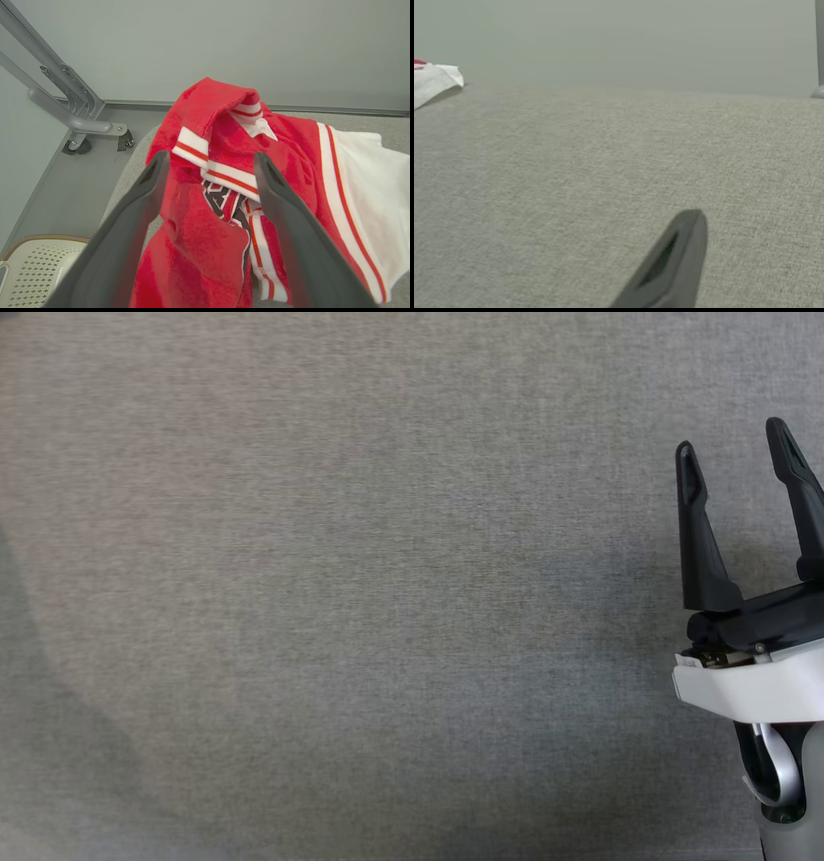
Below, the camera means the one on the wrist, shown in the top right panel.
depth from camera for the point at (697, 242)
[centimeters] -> 9.8 cm
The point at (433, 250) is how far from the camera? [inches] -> 9.8 in
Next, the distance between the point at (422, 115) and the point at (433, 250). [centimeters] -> 18.5 cm
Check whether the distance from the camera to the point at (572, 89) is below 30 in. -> yes
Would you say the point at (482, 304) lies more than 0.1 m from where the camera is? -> yes
